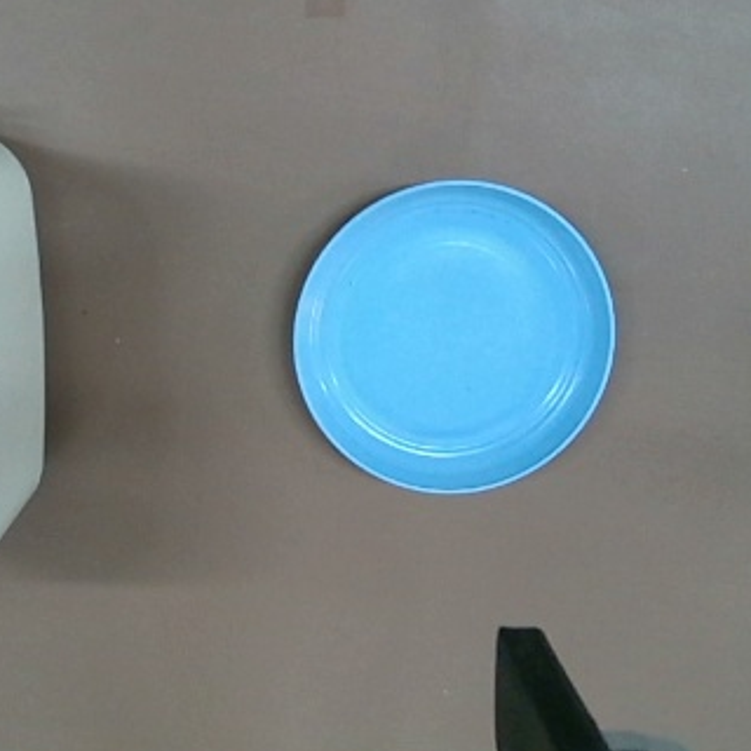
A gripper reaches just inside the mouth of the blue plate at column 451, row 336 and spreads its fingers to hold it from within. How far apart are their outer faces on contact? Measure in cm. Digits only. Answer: 18.6
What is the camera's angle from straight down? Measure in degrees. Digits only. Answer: 16
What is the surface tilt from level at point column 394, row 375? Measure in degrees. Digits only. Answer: 1
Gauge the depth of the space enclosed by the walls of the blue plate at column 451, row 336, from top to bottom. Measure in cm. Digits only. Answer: 1.5
